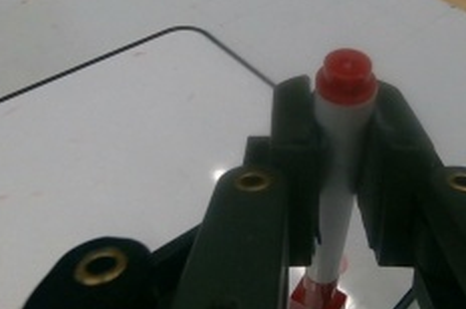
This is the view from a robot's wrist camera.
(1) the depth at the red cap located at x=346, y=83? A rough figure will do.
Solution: Approximately 8 centimeters.
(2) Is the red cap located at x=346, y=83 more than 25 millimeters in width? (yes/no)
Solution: No.
